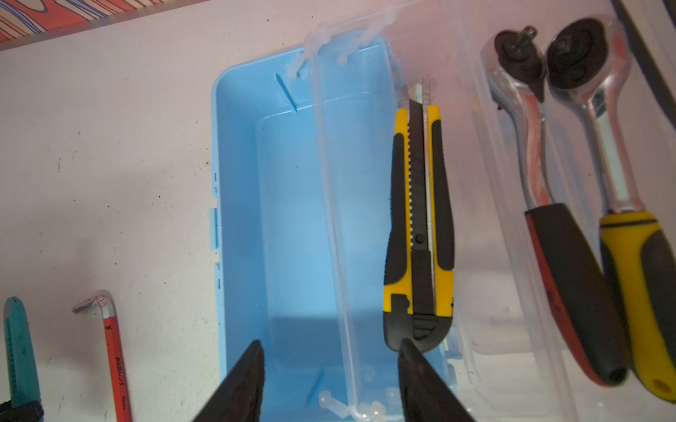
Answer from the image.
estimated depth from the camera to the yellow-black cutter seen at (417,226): 15.4 cm
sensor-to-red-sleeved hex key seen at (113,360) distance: 26.8 cm
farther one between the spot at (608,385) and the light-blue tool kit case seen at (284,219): The light-blue tool kit case seen at (284,219)
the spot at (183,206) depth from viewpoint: 29.1 cm
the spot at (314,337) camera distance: 23.8 cm
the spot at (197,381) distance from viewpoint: 25.4 cm
